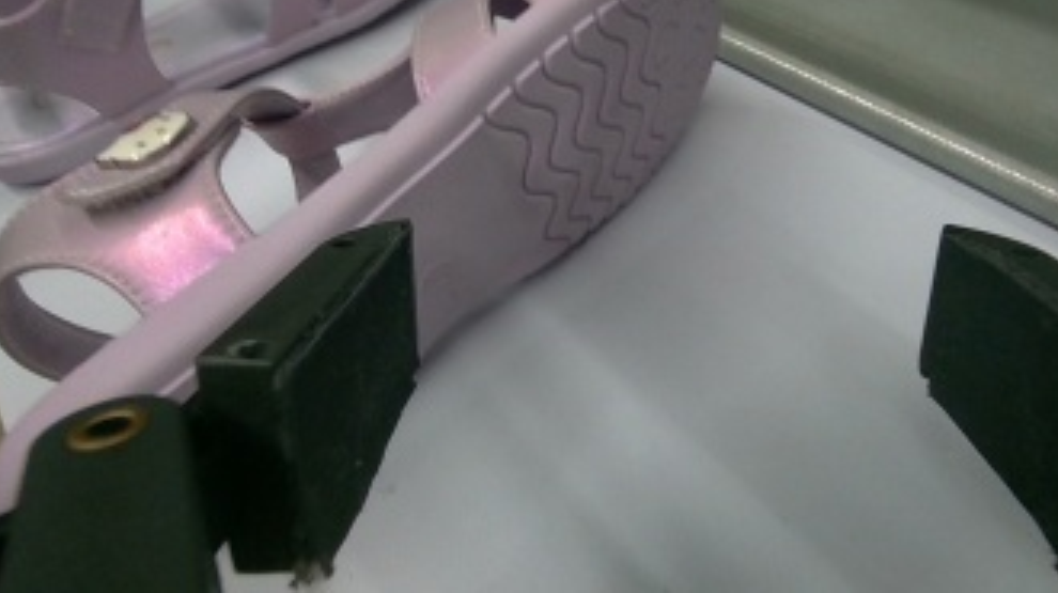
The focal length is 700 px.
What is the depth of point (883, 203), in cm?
17.7
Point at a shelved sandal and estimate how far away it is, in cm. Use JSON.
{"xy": [533, 104], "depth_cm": 13.2}
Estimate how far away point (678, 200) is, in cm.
18.7
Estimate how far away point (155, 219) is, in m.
0.12
